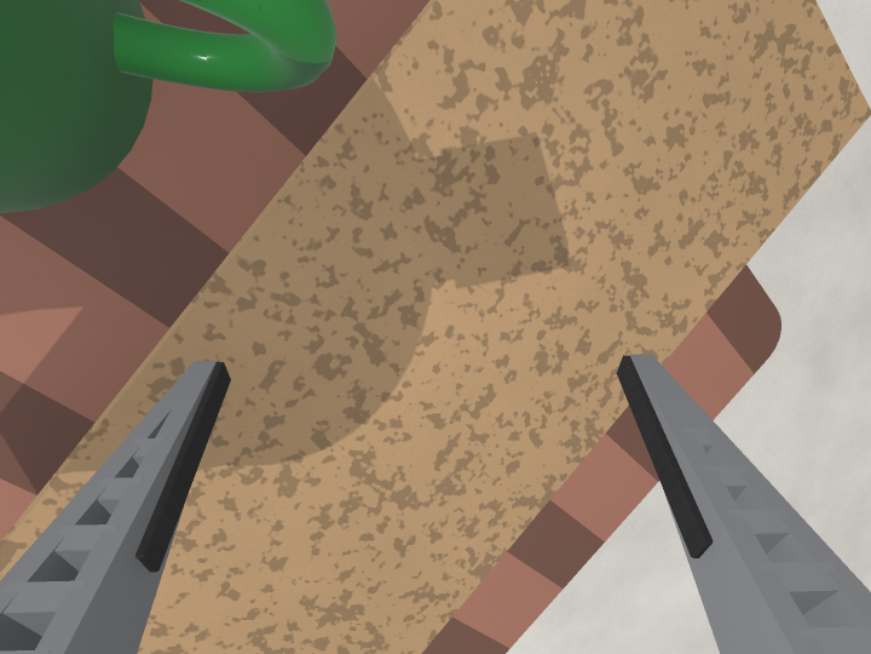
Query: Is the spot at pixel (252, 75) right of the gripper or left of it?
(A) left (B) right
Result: A
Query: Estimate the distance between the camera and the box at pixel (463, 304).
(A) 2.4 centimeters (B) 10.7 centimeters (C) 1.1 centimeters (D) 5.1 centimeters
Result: B
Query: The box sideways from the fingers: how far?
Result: right 0.9 centimeters
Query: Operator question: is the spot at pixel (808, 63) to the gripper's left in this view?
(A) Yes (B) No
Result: B
